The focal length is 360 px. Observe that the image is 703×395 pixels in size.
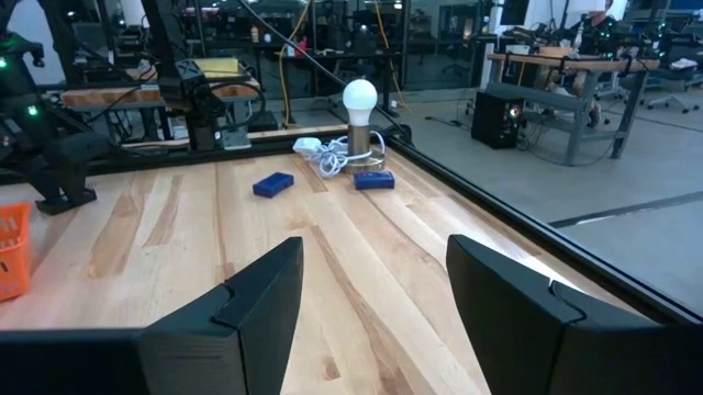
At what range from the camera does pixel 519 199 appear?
94.29 inches

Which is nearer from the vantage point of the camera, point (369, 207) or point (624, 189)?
point (369, 207)

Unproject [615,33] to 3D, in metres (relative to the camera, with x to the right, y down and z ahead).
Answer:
(2.103, -1.303, 2.818)

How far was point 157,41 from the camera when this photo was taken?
1.887 feet

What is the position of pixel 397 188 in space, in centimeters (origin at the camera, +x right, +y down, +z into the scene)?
(7.4, -1.5, 57.5)

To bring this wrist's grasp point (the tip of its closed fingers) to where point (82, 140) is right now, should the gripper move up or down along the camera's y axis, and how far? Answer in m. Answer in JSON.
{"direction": "up", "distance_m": 0.098}

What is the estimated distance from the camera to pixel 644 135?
3.802m

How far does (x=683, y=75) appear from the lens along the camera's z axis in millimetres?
4074

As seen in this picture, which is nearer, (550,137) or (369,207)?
(369,207)

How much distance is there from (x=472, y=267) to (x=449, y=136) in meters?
3.816

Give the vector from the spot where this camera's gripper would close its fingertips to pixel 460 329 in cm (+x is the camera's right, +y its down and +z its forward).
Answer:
(8.4, 9.5, 19.7)

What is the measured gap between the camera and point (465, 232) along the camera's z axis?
17.75 inches

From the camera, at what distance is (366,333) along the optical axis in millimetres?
302

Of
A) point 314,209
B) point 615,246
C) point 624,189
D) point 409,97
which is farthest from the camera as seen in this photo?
point 409,97

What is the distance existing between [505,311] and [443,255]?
0.342 m

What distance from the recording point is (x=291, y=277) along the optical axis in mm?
91

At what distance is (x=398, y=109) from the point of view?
14.968ft

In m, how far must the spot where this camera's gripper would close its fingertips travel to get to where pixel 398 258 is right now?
0.299

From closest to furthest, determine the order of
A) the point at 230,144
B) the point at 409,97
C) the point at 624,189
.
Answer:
the point at 230,144 < the point at 624,189 < the point at 409,97

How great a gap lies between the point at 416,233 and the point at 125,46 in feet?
7.654

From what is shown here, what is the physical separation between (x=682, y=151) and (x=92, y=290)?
14.751 ft

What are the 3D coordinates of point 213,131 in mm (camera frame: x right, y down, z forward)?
(-257, -125, 673)

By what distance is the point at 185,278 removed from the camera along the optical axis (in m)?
0.367

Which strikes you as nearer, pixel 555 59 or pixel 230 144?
pixel 230 144

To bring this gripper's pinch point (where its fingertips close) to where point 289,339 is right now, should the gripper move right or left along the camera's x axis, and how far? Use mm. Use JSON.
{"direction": "left", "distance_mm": 26}

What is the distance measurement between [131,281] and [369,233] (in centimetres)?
26.5

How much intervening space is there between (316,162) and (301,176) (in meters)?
0.072
